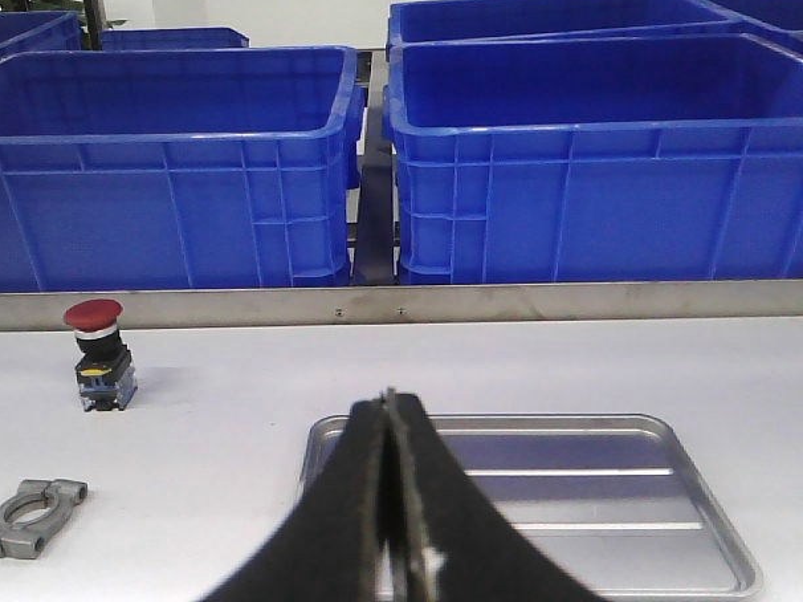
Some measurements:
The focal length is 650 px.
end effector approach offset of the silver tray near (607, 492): 215 millimeters
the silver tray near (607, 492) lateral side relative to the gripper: right
